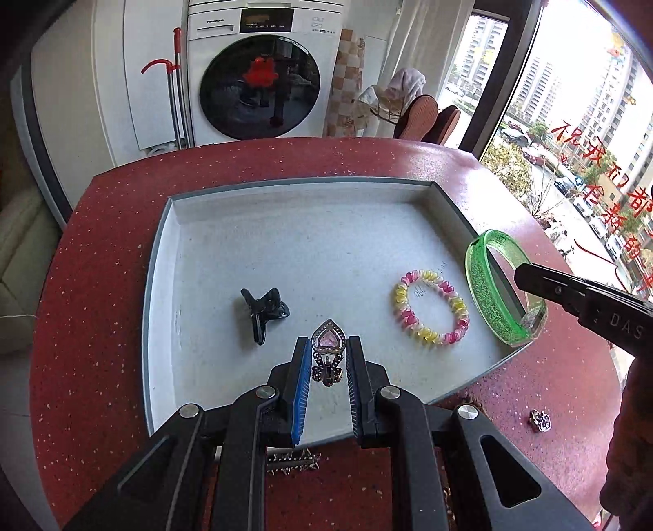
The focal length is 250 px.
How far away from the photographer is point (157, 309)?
143 millimetres

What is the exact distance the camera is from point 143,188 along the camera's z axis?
243 mm

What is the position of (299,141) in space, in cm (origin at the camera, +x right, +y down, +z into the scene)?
(-4.6, -21.0, 34.3)

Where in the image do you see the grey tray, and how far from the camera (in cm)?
[159, 286], 15.3 cm

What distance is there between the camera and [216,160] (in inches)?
11.35

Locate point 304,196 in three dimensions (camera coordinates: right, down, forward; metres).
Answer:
(-0.024, -0.081, 0.237)

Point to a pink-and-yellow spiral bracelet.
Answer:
(431, 311)

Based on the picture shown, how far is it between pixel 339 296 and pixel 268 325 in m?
0.06

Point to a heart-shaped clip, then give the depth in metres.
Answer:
(329, 341), 0.125 metres

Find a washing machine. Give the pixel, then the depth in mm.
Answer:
[261, 74], 706 mm

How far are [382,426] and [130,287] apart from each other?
0.723ft

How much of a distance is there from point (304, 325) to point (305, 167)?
0.707ft

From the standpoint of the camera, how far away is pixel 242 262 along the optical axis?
19.8cm

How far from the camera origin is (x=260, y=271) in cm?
19.6

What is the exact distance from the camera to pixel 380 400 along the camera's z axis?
73mm

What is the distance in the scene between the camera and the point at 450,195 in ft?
1.06

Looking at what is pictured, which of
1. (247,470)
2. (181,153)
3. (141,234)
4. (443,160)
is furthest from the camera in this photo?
(443,160)

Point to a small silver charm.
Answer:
(541,421)

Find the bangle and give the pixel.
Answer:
(482, 286)

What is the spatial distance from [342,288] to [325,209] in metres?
0.09

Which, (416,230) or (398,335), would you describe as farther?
(416,230)

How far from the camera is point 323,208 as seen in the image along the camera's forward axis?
0.25 meters

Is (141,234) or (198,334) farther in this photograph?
(141,234)
